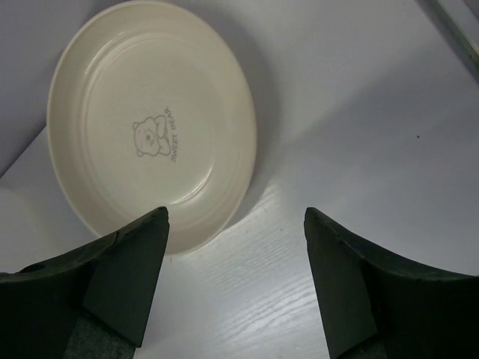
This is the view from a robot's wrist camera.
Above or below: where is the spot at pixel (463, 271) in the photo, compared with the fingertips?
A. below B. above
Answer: A
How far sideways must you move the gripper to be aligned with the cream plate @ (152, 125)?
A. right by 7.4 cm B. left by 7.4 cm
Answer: B
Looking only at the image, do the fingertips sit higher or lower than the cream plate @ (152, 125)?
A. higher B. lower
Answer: B
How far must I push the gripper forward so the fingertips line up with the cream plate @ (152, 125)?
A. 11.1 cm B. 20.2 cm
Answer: A
